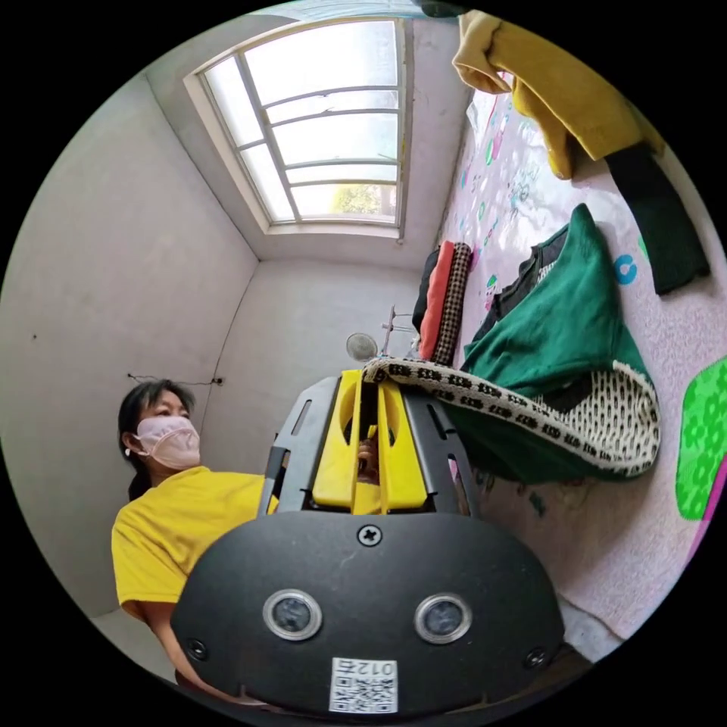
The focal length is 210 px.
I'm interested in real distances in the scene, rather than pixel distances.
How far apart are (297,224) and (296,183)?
655 mm

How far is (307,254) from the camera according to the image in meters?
2.809

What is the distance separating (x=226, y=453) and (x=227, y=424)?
39.6 cm

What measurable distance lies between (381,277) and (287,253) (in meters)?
1.482

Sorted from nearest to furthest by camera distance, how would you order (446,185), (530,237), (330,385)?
(330,385)
(530,237)
(446,185)

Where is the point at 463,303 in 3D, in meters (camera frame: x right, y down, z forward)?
(0.463, -0.310, 0.902)

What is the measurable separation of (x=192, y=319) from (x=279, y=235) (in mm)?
1576

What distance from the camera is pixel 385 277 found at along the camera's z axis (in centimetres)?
278.1

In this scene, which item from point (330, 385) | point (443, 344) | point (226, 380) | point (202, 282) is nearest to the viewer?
point (330, 385)

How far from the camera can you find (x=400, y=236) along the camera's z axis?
2214 mm

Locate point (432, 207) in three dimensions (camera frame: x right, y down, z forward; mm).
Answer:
(688, -1647, 1737)

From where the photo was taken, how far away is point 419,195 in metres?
1.633

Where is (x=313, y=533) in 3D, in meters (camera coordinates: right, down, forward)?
(-0.013, 0.041, 0.043)

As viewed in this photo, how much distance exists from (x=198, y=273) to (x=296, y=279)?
54.17 inches

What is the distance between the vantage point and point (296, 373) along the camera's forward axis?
8.485 feet

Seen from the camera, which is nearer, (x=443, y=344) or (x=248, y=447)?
(x=443, y=344)

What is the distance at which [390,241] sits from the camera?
233.4 centimetres

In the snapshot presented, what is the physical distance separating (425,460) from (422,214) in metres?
2.510

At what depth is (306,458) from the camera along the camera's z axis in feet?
0.226

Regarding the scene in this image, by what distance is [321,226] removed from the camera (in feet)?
7.838

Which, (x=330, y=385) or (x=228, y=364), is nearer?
(x=330, y=385)

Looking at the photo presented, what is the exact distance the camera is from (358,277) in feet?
9.213
